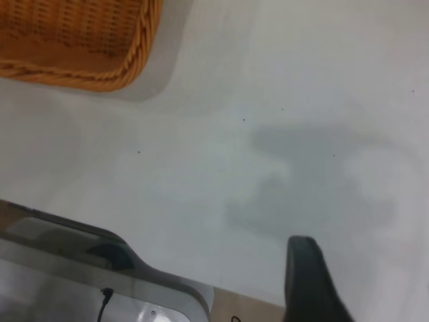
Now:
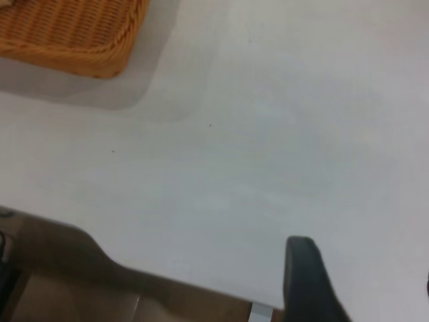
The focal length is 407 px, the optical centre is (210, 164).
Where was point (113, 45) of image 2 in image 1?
[124, 70]
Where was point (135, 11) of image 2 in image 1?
[146, 16]
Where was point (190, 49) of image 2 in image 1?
[220, 15]
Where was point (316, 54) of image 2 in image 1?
[382, 16]
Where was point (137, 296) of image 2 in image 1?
hidden
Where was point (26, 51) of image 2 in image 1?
[26, 78]
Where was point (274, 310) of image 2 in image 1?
hidden
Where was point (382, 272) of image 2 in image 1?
[416, 284]
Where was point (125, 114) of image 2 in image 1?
[148, 107]
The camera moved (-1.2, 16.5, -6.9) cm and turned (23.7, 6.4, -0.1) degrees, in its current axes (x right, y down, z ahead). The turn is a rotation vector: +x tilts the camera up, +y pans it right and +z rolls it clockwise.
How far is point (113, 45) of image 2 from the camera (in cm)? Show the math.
Same point in image 1: (124, 70)
Lens distortion: small
Corrected for the turn = (124, 70) rotated by (-23.7, -6.4, 0.1) degrees = (76, 241)
Shift in y = 241 - 45 = 196 px
Pixels from centre = 241 - 164 = 77 px
Depth = (focal length * move down - pixels from centre * move ahead) / shift = (407 * 16.5 - 77 * (-6.9)) / 196 = (6715.5 - (-531.3)) / 196 = 7246.8 / 196 = 37.0 cm
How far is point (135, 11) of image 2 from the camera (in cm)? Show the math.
Same point in image 1: (146, 16)
Lens distortion: small
Corrected for the turn = (146, 16) rotated by (-23.7, -6.4, 0.1) degrees = (103, 189)
Shift in y = 189 - 11 = 178 px
Pixels from centre = 189 - 164 = 25 px
Depth = (focal length * move down - pixels from centre * move ahead) / shift = (407 * 16.5 - 25 * (-6.9)) / 178 = (6715.5 - (-172.5)) / 178 = 6888 / 178 = 38.7 cm
